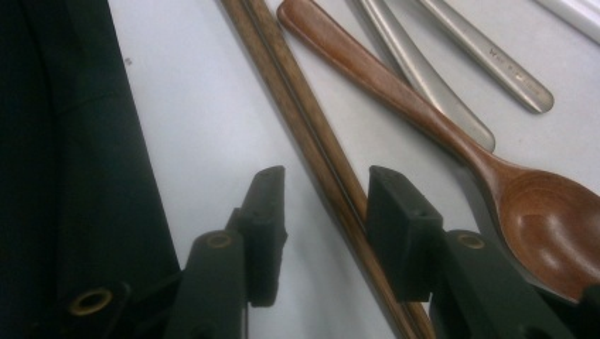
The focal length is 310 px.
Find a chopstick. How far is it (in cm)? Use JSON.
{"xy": [256, 27], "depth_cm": 13.3}
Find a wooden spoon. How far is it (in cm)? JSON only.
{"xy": [544, 208], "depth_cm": 11.7}
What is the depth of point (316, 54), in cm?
13.4
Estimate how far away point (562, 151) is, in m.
0.137
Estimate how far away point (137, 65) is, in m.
0.128
